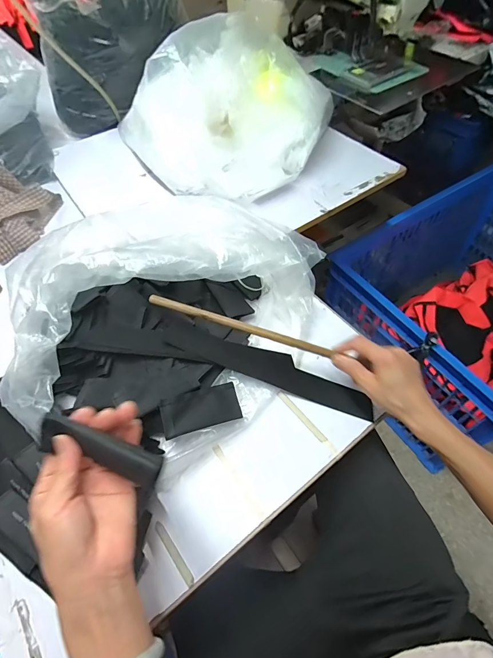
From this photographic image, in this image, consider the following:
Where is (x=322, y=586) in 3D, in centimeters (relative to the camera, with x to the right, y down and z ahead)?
(9.8, 33.4, 45.3)

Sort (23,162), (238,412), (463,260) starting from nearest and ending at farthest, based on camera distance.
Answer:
1. (238,412)
2. (23,162)
3. (463,260)

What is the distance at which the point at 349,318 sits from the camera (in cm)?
113.3

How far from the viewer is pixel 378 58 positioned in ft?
2.725

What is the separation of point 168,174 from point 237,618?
75.7 cm

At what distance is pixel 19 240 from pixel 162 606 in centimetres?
66.9

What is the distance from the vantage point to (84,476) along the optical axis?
0.301 m

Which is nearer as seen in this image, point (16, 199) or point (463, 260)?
point (16, 199)

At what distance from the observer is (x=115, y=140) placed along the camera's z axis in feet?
2.856

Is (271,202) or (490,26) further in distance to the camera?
(490,26)

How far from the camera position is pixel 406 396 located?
38.8 cm

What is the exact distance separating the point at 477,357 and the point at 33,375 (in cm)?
127.4

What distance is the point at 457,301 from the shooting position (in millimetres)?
1170

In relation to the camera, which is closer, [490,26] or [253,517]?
[253,517]

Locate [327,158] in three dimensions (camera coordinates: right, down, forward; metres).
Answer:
(0.185, -0.386, 0.793)

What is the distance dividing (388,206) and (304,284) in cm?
130.4

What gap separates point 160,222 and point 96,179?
0.348 meters

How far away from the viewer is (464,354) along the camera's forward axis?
119.7 cm

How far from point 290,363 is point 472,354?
0.967 m

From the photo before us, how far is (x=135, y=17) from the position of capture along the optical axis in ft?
2.433

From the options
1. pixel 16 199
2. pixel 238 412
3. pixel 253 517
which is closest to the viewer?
pixel 253 517

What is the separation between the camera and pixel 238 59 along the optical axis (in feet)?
2.128

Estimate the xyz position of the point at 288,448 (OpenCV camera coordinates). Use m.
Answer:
(0.056, 0.159, 0.464)
